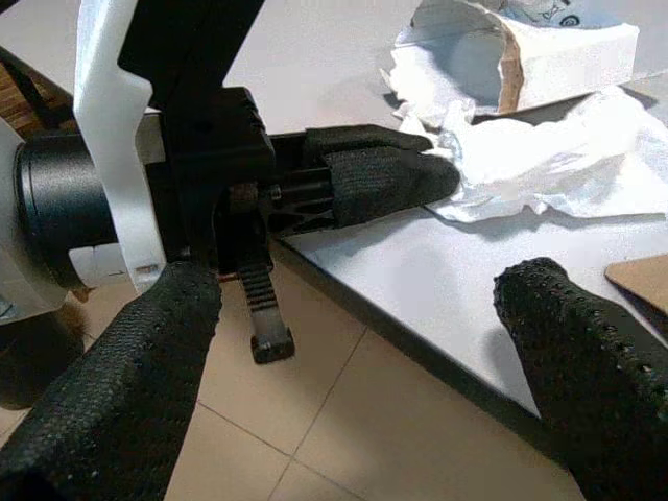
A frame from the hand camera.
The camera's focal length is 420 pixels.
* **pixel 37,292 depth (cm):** 11
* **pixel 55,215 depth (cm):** 11
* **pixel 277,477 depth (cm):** 78
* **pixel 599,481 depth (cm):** 7
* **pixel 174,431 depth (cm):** 7
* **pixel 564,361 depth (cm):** 7
